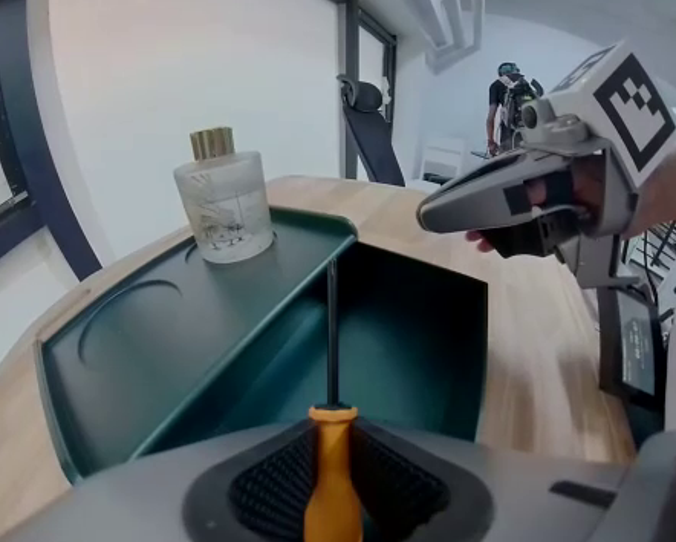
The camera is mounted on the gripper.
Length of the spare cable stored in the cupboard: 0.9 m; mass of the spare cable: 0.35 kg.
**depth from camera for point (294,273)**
16 centimetres

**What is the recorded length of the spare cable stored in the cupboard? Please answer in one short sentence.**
The recorded length of the spare cable is 0.9 m.

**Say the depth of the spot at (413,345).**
18 centimetres

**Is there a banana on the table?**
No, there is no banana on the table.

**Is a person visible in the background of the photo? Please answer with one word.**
Yes

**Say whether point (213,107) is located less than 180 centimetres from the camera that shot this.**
yes

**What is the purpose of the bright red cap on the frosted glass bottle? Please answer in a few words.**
The cap is gold, not red; it covers the bottle's top.

